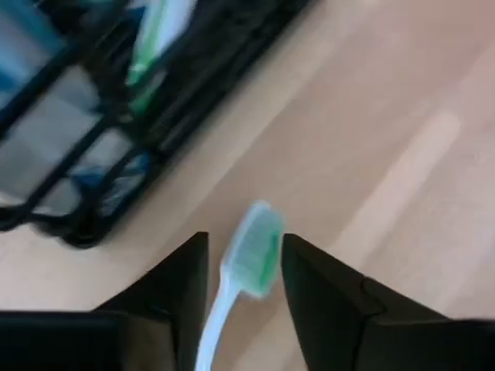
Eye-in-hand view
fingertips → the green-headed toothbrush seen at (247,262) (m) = 0.006
